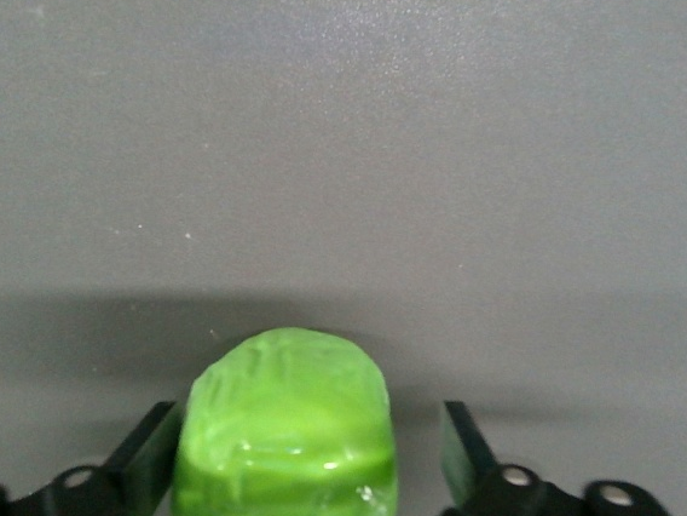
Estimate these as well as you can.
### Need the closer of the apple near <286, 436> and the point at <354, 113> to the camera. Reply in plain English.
the apple near <286, 436>

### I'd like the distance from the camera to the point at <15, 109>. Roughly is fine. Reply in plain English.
About 15 cm.

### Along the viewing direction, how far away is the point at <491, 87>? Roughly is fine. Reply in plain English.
It's roughly 16 cm from the lens.

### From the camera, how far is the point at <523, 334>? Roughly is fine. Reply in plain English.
About 18 cm from the camera.

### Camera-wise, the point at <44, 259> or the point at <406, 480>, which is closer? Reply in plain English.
I'd say the point at <44, 259>.

